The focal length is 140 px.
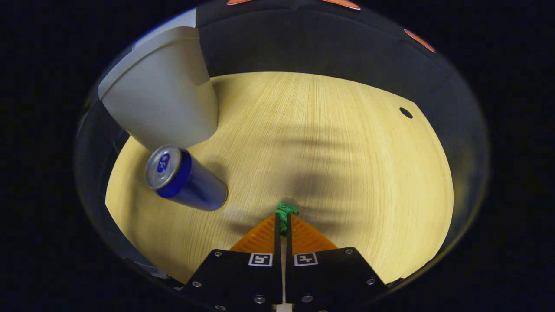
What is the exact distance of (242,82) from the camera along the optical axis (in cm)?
38.9

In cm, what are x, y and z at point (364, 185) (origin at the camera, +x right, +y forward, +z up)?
(13.5, 18.3, -4.4)

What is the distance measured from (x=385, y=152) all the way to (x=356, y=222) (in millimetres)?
161

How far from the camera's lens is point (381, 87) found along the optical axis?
344 mm

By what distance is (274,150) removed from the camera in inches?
9.05

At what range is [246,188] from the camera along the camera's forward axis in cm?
19.7

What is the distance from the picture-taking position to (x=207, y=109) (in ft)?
0.717

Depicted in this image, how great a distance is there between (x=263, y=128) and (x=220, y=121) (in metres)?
0.110

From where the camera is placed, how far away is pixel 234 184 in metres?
0.202

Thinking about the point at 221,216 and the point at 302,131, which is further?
the point at 302,131

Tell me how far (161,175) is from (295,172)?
173 mm

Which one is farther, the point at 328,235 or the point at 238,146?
the point at 238,146

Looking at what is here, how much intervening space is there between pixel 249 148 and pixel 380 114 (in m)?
0.337

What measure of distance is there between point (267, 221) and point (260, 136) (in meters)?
0.170

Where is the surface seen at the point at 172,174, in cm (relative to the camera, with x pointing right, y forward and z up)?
(-8.8, 9.3, -1.4)

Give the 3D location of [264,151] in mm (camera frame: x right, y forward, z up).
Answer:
(-22, 230, 16)

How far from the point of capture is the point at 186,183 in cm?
10.7

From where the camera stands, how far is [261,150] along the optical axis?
23.2 cm

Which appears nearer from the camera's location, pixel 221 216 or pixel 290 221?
pixel 290 221

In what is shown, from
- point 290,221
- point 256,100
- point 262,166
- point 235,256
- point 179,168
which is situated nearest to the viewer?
point 235,256

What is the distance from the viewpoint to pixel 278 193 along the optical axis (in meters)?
0.190

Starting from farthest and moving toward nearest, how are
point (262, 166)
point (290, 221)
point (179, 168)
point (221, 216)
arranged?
point (262, 166) → point (221, 216) → point (290, 221) → point (179, 168)

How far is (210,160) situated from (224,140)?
0.052m
